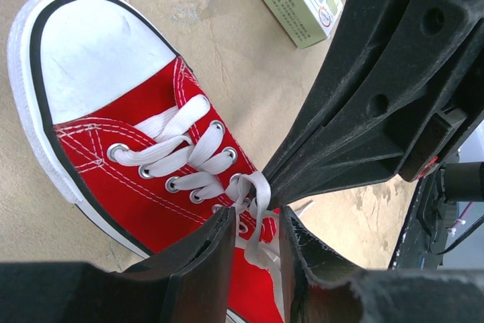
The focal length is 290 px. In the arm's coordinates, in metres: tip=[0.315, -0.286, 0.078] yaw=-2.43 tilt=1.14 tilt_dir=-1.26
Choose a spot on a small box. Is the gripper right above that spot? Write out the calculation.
Small box: pixel (306, 17)
Spot straight below the gripper: (198, 212)
Offset right in the picture ≈ 0.073 m
Offset up in the picture ≈ 0.163 m
Picture right, in the arm's axes = (cos(yaw), sin(yaw)) = (cos(-2.43), sin(-2.43)) = (-0.757, -0.653)
Picture up, in the arm's axes = (-sin(yaw), cos(yaw)) = (0.653, -0.757)
Move = offset right × picture right + offset up × picture up = 0.073 × (-0.757, -0.653) + 0.163 × (0.653, -0.757) = (0.051, -0.171) m
New position = tip + move = (0.315, -0.286) + (0.051, -0.171) = (0.366, -0.457) m
Distance to move = √(0.051² + (-0.171)²) = 0.178 m
Lined up (within 0.02 m)? 0.178 ≥ 0.02, so no
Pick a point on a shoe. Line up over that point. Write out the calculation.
Shoe: pixel (142, 157)
Spot straight below the gripper: (198, 212)
Offset right in the picture ≈ -0.053 m
Offset up in the picture ≈ 0.024 m
Picture right, in the arm's axes = (cos(yaw), sin(yaw)) = (cos(-2.43), sin(-2.43)) = (-0.757, -0.653)
Picture up, in the arm's axes = (-sin(yaw), cos(yaw)) = (0.653, -0.757)
Move = offset right × picture right + offset up × picture up = -0.053 × (-0.757, -0.653) + 0.024 × (0.653, -0.757) = (0.056, 0.016) m
New position = tip + move = (0.315, -0.286) + (0.056, 0.016) = (0.371, -0.270) m
Distance to move = √(0.056² + 0.016²) = 0.058 m
Already lined up (within 0.02 m)? 0.058 ≥ 0.02, so no
